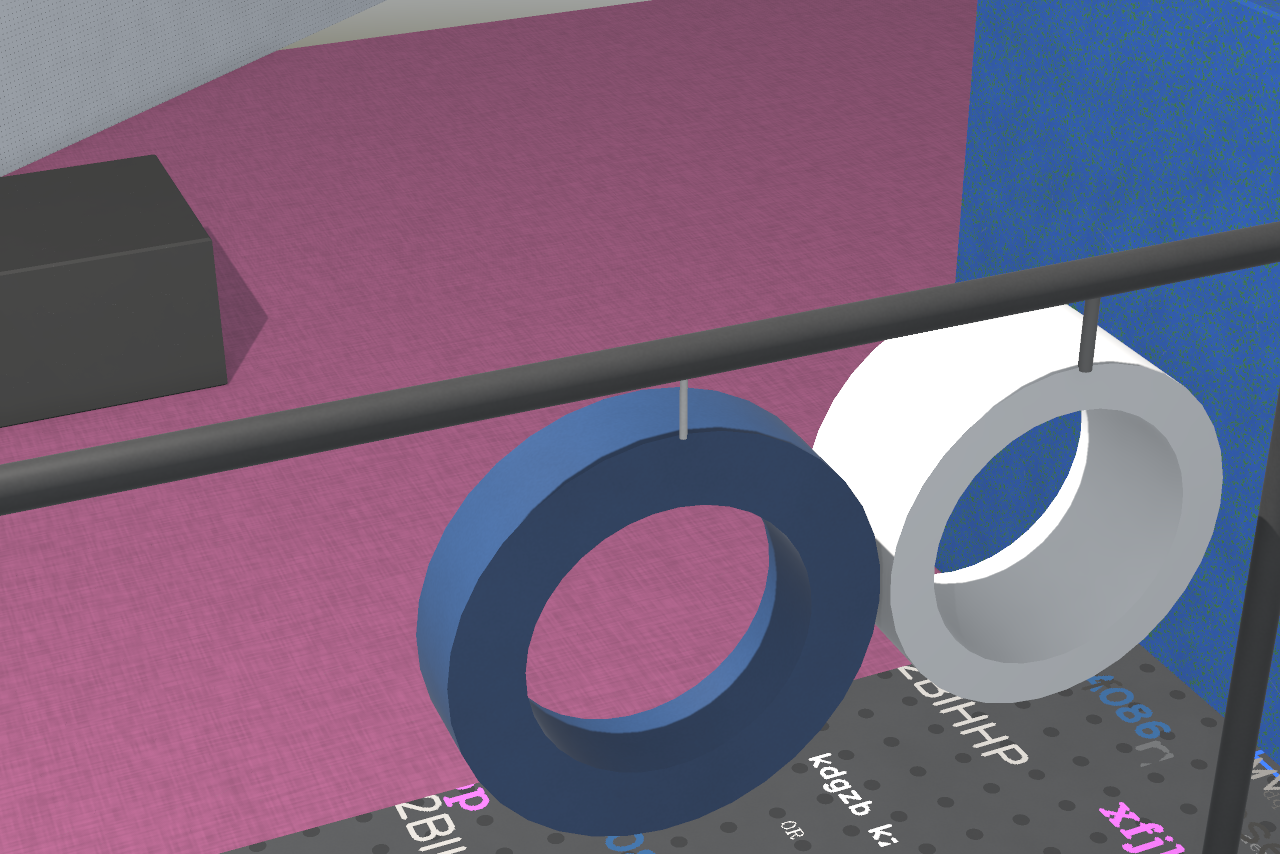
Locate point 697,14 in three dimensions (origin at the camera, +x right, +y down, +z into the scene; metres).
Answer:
(0.135, -0.970, 4.836)

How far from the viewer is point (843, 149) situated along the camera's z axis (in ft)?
13.334

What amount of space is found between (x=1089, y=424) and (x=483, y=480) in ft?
0.630

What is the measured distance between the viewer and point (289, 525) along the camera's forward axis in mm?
2817

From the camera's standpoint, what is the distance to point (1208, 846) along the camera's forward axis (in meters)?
0.620

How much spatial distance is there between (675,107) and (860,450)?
380.3 centimetres

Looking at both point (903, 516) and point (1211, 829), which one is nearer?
point (903, 516)

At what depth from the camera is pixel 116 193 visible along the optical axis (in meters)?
3.216

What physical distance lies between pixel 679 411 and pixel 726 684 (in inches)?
3.50

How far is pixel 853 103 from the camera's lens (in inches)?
169.19

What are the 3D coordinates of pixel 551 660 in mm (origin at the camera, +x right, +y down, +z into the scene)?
(-109, 288, 2536)

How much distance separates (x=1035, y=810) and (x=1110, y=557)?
263 millimetres

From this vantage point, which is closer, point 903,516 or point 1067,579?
point 903,516

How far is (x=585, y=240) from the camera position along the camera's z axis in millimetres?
3672

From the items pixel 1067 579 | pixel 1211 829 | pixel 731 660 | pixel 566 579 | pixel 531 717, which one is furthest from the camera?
pixel 566 579

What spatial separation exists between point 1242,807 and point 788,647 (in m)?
0.174

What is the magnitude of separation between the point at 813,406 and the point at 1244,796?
8.252 feet

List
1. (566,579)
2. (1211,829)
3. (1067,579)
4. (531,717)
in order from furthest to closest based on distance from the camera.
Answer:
(566,579) > (1211,829) > (1067,579) > (531,717)

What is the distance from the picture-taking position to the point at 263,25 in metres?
4.545

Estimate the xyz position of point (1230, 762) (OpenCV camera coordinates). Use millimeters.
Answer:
(173, 98, 602)

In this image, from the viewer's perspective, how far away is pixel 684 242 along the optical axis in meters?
3.663

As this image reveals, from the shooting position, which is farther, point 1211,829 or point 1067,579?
point 1211,829

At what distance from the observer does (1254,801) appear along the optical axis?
813mm
